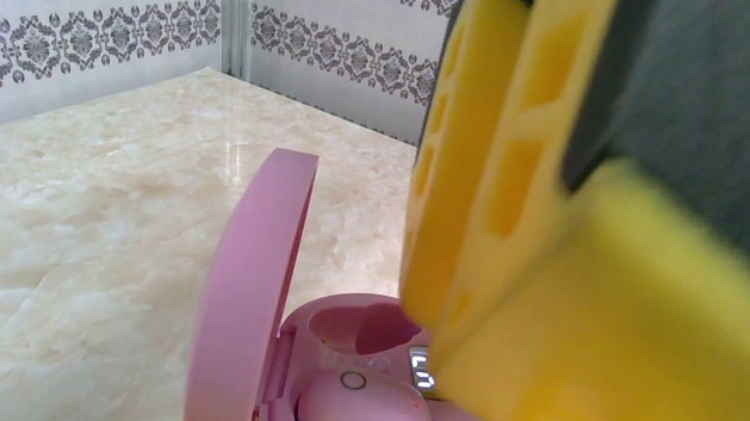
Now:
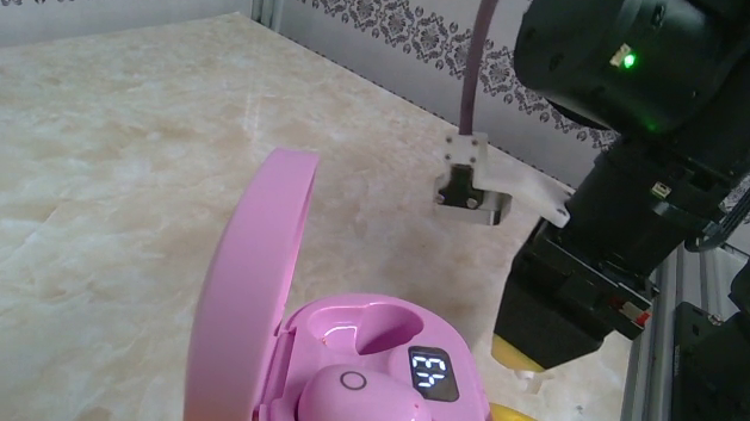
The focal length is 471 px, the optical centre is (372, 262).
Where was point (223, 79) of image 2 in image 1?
[198, 132]
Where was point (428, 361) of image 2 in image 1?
moved
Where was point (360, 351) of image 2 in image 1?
moved
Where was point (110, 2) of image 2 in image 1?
[85, 74]
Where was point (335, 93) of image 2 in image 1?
[307, 133]
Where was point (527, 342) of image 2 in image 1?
moved
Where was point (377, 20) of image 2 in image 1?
[340, 60]
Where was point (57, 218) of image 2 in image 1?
[48, 283]
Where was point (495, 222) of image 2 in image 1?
moved
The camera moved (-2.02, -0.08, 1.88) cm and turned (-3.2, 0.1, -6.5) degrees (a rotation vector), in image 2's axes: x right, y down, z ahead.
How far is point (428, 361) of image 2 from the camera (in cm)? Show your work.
Same point in image 1: it moved, so can't triangulate
Depth ≈ 9.0 cm
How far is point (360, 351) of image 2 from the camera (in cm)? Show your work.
Same point in image 1: it moved, so can't triangulate
Depth ≈ 10.7 cm
